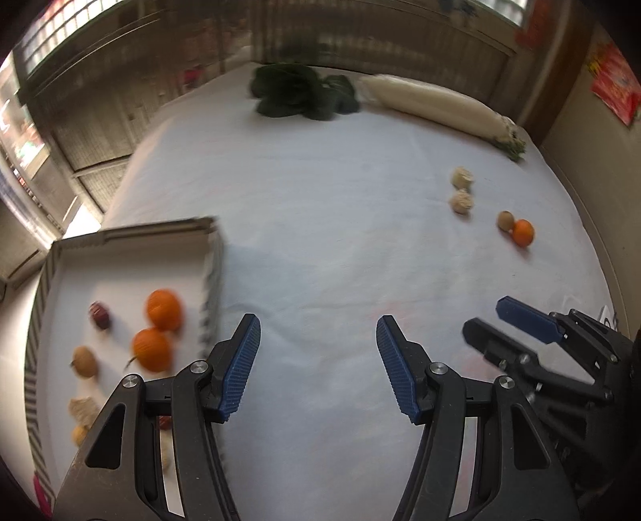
Q: Tell me the distance from the viewpoint to pixel 367,153.
1: 27.9 cm 2: 61.2 cm
A: 1
Q: Need depth of pixel 262,231 from the camera.
1: 10.5 cm 2: 5.1 cm 3: 21.4 cm
A: 3
Q: Is pixel 317,419 more distant from the camera than 30 cm?
1: Yes 2: No
A: 2
Q: Find the distance between pixel 381,143 and the camera.
1: 29.4 cm 2: 47.9 cm 3: 18.1 cm 4: 77.9 cm
A: 1
Q: What depth would a depth sensor at the camera report for pixel 134,309?
1: 35.9 cm 2: 16.7 cm
A: 2
Q: what depth is pixel 137,184 at
1: 11.6 cm 2: 103.2 cm 3: 24.1 cm 4: 49.8 cm
A: 3
Q: What's the range from the camera to pixel 460,209?
1: 15.5 cm 2: 23.8 cm
A: 2
